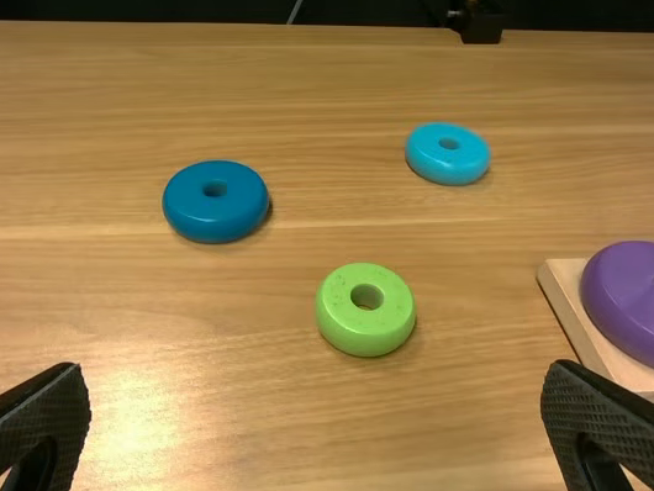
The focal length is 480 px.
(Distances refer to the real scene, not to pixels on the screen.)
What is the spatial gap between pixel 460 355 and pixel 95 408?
17.8 cm

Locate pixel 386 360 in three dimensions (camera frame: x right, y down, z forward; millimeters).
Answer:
(30, 58, 248)

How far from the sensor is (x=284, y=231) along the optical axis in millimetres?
309

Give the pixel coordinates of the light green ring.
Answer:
(367, 311)

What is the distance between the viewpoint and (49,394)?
0.07m

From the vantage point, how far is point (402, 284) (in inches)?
10.18

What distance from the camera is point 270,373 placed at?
23.7 centimetres

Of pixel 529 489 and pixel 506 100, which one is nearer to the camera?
pixel 529 489

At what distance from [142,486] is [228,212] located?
0.15m

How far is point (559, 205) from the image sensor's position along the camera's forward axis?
351 mm

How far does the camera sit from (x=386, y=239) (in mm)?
311

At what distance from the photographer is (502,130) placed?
1.389 ft

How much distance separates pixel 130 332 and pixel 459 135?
273 mm

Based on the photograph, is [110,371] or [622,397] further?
[110,371]

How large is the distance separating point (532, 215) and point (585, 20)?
552 mm

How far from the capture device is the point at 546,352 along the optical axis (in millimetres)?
259

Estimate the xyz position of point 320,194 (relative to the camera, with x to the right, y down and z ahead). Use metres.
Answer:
(-0.005, -0.036, 0.339)

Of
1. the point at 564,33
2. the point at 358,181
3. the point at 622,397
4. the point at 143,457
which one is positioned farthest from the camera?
the point at 564,33
